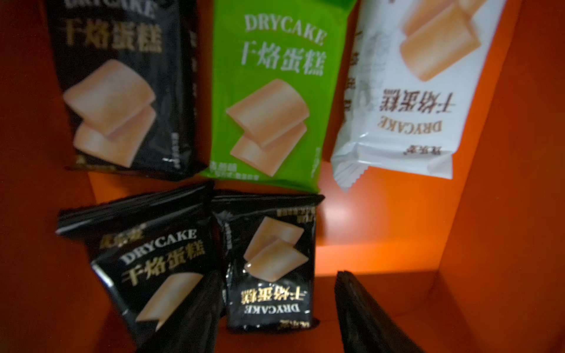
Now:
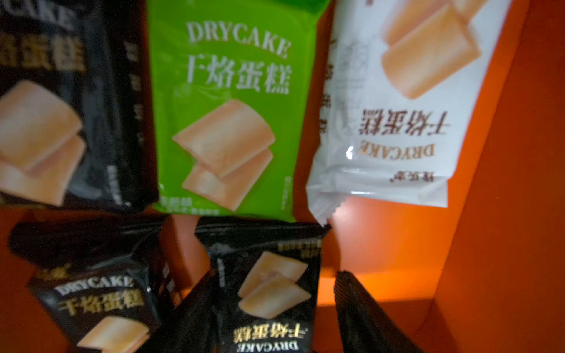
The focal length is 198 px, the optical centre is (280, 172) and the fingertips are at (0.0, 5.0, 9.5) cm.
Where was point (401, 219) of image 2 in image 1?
[411, 191]
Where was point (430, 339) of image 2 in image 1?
[433, 312]
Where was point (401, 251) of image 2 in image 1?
[410, 223]
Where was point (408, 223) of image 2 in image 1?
[417, 195]
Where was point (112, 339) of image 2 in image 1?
[171, 299]
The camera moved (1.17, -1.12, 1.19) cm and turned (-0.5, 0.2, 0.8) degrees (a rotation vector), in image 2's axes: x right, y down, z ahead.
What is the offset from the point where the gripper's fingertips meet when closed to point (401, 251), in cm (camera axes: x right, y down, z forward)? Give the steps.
Match in image 1: (410, 223)
Lens distortion: small
Without the rotation = (410, 223) rotated by (0.5, -0.2, -0.8) degrees = (409, 219)
Parallax in y = 219 − 251 = -32 px
Pixels from centre = 219 − 172 = 47 px
Depth = (focal length × move down − pixels from centre × move ahead) ÷ parallax = (198 × (-1.12) − 47 × 1.19) ÷ (-32) = (-221.76 − 55.93) ÷ (-32) = -277.69 ÷ (-32) = 8.7 cm
Right of the camera ≈ 5.4 cm
Down from the camera ≈ 3.3 cm
Offset = (right, down, depth) − fingertips = (5.4, 3.3, 8.7) − (0.0, 5.0, 9.5) = (5.4, -1.7, -0.8) cm
Between the fingers? no
